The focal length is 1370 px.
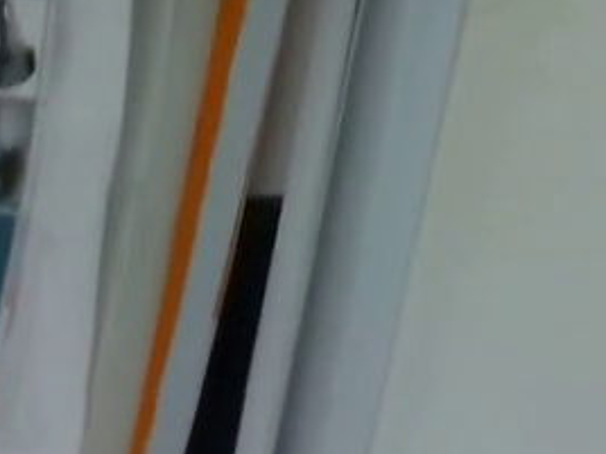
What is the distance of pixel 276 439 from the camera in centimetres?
34.4

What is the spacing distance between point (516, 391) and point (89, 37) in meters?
0.127

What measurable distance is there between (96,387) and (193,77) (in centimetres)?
7.4

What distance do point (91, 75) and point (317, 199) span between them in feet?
0.210

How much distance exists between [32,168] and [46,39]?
30mm

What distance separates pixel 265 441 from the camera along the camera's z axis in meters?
0.328

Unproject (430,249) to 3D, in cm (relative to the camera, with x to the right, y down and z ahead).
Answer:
(3.2, 0.6, 33.7)

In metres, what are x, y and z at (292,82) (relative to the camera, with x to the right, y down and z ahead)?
(-0.002, -0.036, 0.336)

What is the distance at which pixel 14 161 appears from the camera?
0.321 metres

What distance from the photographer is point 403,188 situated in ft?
1.124

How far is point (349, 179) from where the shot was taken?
349 millimetres

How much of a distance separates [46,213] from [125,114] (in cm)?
2.9

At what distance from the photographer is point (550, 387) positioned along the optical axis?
1.036 feet

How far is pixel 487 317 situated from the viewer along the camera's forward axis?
0.327 meters

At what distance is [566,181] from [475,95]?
0.033 m

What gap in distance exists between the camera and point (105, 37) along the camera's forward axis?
30.4 centimetres

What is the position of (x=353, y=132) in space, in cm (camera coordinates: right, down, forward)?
(1.3, -2.4, 35.0)

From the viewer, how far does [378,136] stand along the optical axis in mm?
348
